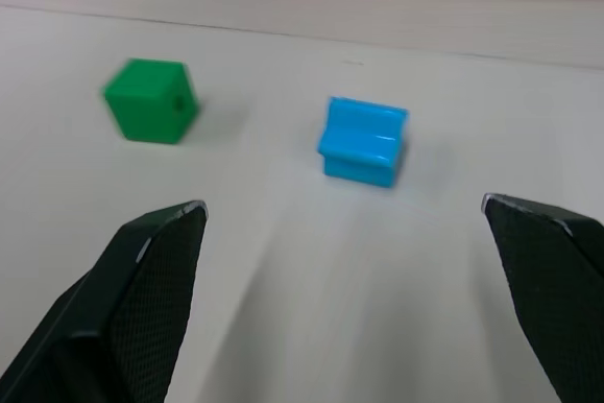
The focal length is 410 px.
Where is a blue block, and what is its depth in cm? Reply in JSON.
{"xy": [364, 141], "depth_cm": 16.2}
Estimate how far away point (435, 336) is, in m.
0.13
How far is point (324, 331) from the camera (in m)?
0.13
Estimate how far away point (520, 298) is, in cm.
8.6
